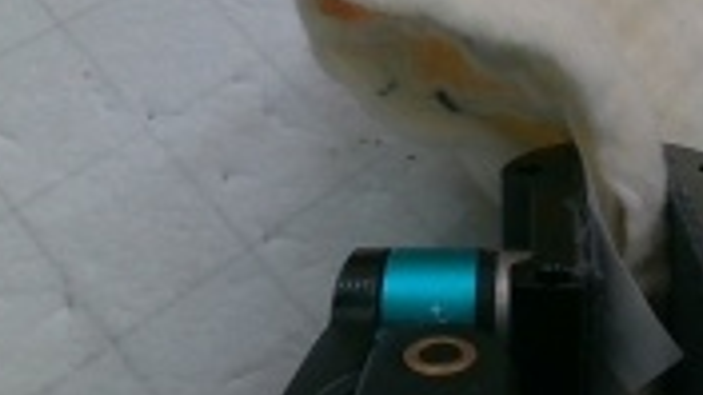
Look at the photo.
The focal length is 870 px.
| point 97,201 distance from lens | 126 millimetres. |
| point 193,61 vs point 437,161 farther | Point 193,61. |
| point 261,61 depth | 135 millimetres. |
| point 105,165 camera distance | 128 millimetres. |
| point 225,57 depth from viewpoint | 136 millimetres. |
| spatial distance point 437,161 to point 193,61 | 46 millimetres. |
